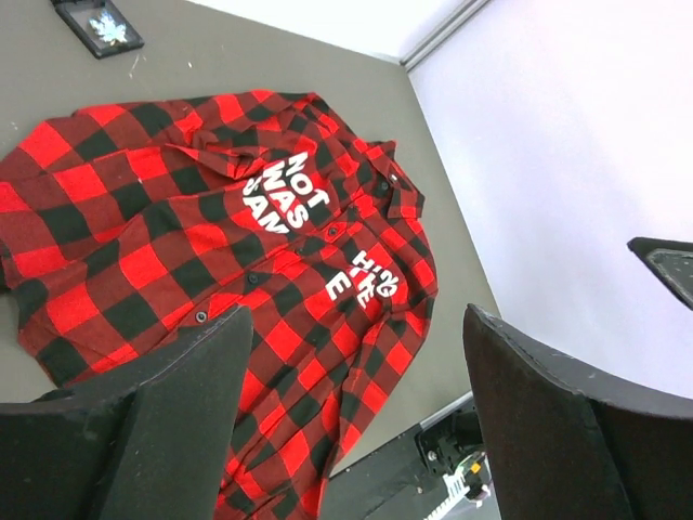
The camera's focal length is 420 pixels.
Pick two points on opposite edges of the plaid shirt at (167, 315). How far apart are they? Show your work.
Real size ≈ 54.4 cm
Edge pixels: (19, 329), (435, 290)
Apparent size = √((435 - 19)² + (329 - 290)²) = 418 px
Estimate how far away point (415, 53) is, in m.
0.98
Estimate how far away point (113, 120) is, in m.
0.47
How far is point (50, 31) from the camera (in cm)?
48.1
